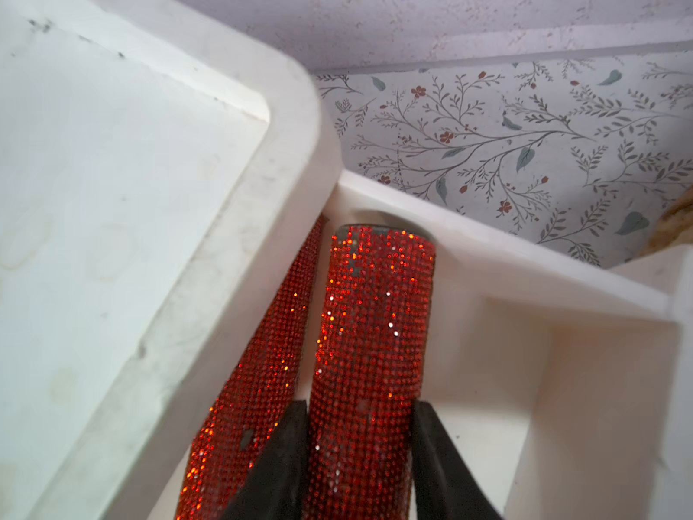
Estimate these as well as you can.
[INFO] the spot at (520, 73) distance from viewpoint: 35 cm
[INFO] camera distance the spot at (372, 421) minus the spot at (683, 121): -21 cm
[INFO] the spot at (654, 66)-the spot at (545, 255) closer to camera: the spot at (545, 255)
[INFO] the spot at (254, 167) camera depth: 8 cm
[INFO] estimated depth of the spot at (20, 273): 9 cm
